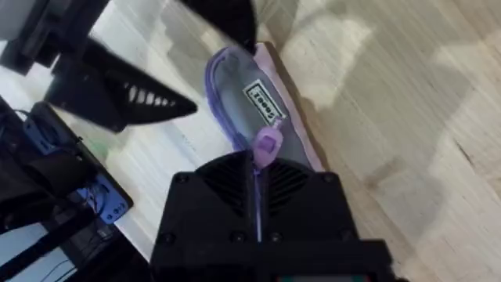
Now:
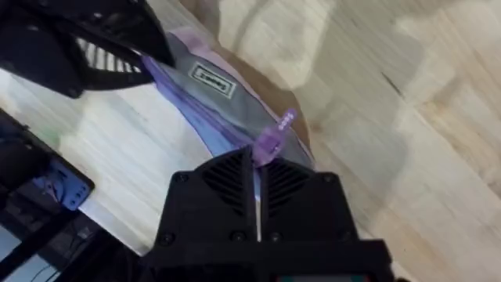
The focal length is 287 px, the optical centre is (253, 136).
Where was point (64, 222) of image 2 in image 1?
[89, 220]
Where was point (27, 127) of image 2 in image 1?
[80, 138]
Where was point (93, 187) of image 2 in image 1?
[131, 205]
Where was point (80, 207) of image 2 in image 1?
[115, 222]
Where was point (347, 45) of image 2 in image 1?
[419, 107]
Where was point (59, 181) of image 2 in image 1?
[100, 194]
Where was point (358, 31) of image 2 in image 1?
[433, 94]
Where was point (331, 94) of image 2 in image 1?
[393, 153]
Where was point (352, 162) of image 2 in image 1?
[406, 226]
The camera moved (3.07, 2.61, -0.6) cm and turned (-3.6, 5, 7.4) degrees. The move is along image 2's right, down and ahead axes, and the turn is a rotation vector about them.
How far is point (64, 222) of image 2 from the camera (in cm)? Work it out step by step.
In image 1: (89, 220)
Lens distortion: small
Without the rotation = (89, 220) rotated by (3.6, -5, -7.4) degrees = (69, 227)
Parallax in x = 69 − 64 = 5 px, too small to triangulate
Depth by eye ≈ 148.0 cm
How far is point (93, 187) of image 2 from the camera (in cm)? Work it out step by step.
In image 1: (131, 205)
Lens distortion: small
Without the rotation = (131, 205) rotated by (3.6, -5, -7.4) degrees = (112, 206)
Parallax in x = 112 − 93 = 19 px
Pixels from centre = 112 − 253 = -141 px
Depth = (focal length × move right − pixels from centre × move ahead) / parallax = (287 × 3.07 − (-141) × (-0.6)) / 19 = (881.09 − 84.6) / 19 = 796.49 / 19 = 41.9 cm
